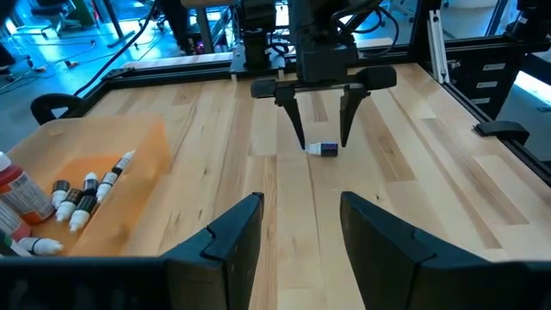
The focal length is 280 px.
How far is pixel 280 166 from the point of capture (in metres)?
0.394

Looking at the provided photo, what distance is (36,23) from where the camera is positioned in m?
4.110

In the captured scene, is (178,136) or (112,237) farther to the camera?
(178,136)

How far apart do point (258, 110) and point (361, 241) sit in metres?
0.455

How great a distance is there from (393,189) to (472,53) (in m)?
0.475

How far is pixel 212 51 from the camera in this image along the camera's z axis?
6.136 ft

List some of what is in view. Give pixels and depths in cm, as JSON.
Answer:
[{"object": "tiny droppers", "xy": [77, 194], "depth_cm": 36.0}, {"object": "bottle", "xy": [325, 148], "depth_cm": 39.6}]

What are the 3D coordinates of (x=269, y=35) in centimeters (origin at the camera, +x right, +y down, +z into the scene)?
(-1.8, -27.1, 61.7)

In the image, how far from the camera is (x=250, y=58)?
2.082 ft

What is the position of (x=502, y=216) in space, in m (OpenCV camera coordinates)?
(0.242, 0.063, 0.297)

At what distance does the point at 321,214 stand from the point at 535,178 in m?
0.264

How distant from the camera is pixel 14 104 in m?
2.672

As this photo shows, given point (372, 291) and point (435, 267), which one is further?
point (372, 291)

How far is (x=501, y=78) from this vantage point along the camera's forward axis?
64.4 cm

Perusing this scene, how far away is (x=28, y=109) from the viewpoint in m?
2.564

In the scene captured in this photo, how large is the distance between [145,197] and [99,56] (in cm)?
403.4

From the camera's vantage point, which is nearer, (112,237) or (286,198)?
(112,237)

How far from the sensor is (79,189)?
0.367 m
